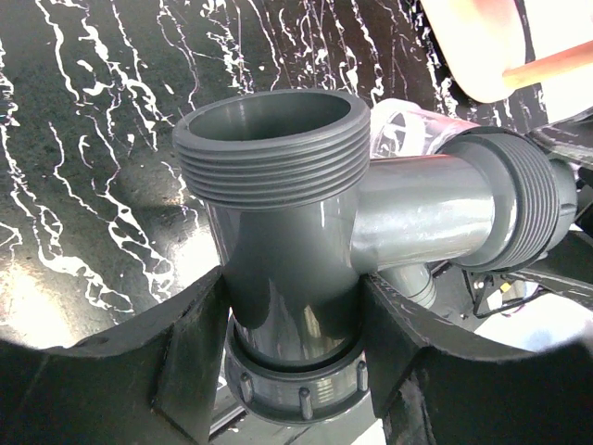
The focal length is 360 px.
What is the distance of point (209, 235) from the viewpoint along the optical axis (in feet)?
1.18

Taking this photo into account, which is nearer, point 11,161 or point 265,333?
point 265,333

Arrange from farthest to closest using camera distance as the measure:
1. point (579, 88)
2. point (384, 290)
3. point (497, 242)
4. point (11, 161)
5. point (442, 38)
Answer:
1. point (579, 88)
2. point (442, 38)
3. point (11, 161)
4. point (497, 242)
5. point (384, 290)

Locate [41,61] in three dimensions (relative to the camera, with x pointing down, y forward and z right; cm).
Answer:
(-13.3, 29.0, -20.8)

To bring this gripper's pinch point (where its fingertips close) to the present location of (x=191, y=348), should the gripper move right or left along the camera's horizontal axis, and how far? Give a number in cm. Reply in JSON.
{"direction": "left", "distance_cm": 2.6}

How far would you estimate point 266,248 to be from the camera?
0.10m

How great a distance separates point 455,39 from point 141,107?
1.393 ft

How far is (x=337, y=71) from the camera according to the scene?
43.2 centimetres

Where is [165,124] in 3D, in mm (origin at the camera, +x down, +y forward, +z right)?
(-95, 337, -124)

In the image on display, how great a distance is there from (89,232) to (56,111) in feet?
0.34

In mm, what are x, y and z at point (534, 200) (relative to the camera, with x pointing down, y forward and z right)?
(-9, 128, 85)

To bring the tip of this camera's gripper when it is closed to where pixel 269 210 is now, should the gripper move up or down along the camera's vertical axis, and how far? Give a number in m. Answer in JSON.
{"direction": "up", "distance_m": 0.023}

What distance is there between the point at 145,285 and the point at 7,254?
0.350ft

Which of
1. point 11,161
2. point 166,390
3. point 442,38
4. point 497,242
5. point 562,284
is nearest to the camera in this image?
point 166,390

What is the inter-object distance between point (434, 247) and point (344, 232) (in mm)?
39

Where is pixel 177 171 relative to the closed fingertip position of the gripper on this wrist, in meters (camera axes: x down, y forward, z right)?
(-0.071, 0.194, -0.113)

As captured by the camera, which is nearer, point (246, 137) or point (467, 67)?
point (246, 137)

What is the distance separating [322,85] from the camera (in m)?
0.42

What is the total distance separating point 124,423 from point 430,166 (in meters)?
0.12

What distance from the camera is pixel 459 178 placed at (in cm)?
12.7

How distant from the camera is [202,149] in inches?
3.37

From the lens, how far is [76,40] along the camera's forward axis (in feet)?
0.99

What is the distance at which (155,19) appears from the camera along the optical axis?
1.086 ft

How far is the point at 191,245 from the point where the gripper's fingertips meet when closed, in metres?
0.23

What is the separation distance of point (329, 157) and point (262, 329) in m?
0.06

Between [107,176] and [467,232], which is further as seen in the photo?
[107,176]

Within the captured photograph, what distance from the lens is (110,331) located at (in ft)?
0.26
